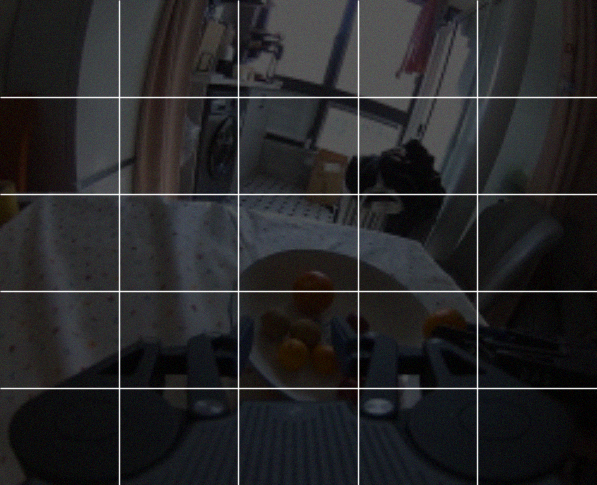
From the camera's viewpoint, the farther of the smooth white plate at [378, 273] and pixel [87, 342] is the smooth white plate at [378, 273].
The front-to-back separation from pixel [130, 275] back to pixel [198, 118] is 1106 mm.
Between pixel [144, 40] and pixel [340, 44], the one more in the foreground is pixel [144, 40].
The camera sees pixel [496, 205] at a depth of 1016 mm.
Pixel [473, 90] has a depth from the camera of 1158 mm.
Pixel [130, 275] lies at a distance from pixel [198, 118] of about 1353 mm.
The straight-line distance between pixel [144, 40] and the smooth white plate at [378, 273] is 1065 mm.
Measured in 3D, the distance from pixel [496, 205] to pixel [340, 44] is 2077 mm.
